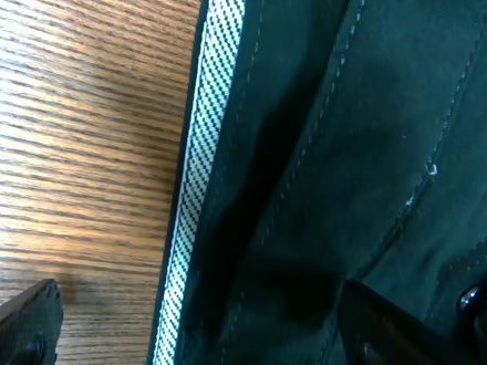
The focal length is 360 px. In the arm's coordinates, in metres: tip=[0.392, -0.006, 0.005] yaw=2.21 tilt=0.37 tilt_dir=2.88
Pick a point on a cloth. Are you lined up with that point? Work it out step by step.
Cloth: at (377, 185)
Spot straight below the gripper: (186, 270)
Offset right in the picture ~ 0.065 m
Offset up in the picture ~ 0.022 m
Picture right, in the arm's axes = (cos(yaw), sin(yaw)) = (cos(2.21), sin(2.21)) = (-0.597, 0.803)
Picture up, in the arm's axes = (-sin(yaw), cos(yaw)) = (-0.803, -0.597)
Move = offset right * picture right + offset up * picture up = 0.065 * (-0.597, 0.803) + 0.022 * (-0.803, -0.597) = (-0.056, 0.039) m
New position = tip + move = (0.392, -0.006) + (-0.056, 0.039) = (0.336, 0.033) m
Length of the move = sqrt((-0.056)**2 + 0.039**2) = 0.068 m
Lined up (within 0.02 m)? 0.068 >= 0.02, so no
